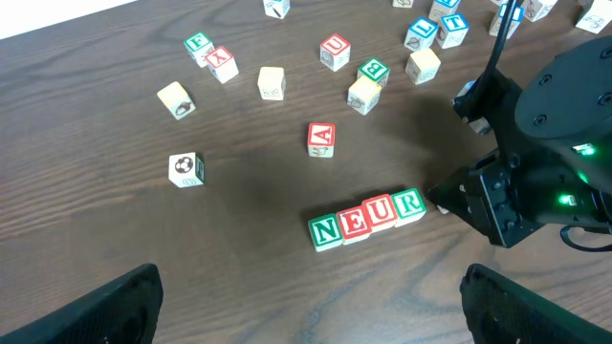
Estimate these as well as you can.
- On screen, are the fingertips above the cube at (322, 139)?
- No
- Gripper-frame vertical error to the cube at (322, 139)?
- 5.0 centimetres down
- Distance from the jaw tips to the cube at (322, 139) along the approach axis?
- Approximately 26.6 centimetres
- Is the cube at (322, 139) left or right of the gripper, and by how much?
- 1.7 centimetres right
